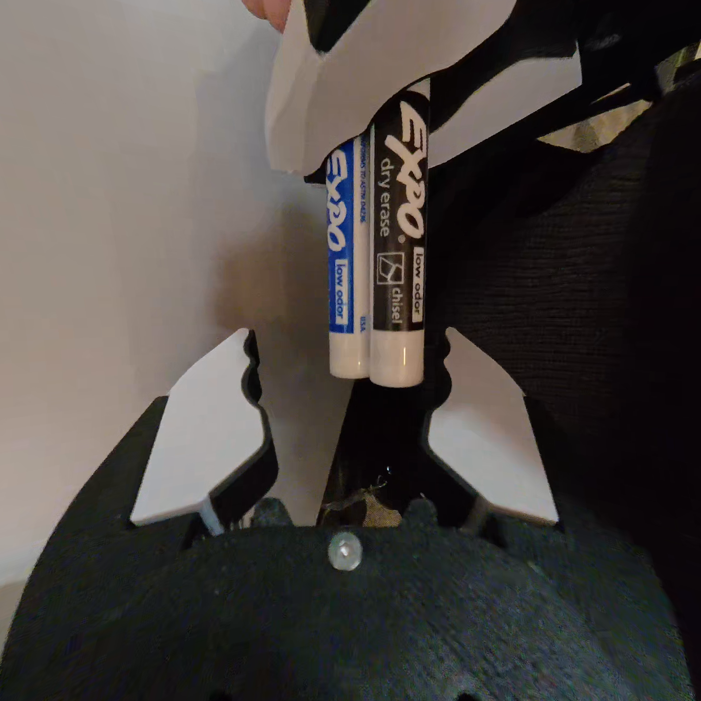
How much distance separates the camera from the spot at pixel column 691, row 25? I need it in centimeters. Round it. 7 cm
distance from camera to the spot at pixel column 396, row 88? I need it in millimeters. 73 mm
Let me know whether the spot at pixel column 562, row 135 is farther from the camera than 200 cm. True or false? false
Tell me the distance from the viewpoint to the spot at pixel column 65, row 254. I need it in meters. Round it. 0.12 m
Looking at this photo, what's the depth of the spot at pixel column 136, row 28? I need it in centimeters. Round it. 11 cm
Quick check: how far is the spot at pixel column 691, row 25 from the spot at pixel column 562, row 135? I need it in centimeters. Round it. 164 cm
